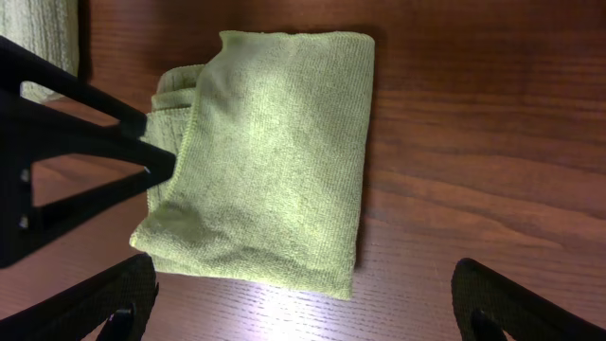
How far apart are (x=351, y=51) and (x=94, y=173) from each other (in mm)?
237

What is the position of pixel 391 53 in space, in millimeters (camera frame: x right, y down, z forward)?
(60, -76, 201)

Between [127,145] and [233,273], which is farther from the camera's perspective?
[233,273]

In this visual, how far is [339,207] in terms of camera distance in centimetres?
18.2

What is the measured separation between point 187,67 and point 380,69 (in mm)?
136

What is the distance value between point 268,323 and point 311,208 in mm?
109

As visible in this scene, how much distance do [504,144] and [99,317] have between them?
0.214 m

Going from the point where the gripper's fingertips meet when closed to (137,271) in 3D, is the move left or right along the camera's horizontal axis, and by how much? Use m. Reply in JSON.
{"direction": "left", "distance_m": 0.046}

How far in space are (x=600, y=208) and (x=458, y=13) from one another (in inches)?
5.61

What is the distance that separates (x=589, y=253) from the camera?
18.0cm

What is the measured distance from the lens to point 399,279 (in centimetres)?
20.7

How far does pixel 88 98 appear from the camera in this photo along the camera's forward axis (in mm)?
165

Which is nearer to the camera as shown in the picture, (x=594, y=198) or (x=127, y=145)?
(x=127, y=145)

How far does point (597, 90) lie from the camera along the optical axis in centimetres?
17.5

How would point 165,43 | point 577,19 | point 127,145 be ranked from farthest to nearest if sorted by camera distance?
point 165,43, point 577,19, point 127,145

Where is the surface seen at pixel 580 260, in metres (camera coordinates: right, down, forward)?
(0.167, 0.055, 0.181)

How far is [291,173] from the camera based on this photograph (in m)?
0.191

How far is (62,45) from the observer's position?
0.241 meters

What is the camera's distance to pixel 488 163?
0.190 meters

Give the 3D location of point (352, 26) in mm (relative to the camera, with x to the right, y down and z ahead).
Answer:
(35, -96, 206)

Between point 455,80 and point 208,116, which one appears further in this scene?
point 208,116

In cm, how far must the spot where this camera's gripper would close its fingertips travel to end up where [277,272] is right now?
9.8

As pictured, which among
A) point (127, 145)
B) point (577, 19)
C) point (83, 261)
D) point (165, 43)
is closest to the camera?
point (127, 145)

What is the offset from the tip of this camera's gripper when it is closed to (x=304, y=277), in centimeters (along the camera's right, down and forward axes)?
(0.3, 3.0, 9.0)

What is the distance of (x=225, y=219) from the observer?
0.671ft

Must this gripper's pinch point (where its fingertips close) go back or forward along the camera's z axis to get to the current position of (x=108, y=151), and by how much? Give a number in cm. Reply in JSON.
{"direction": "forward", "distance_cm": 3.2}

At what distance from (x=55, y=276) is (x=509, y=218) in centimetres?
37.4
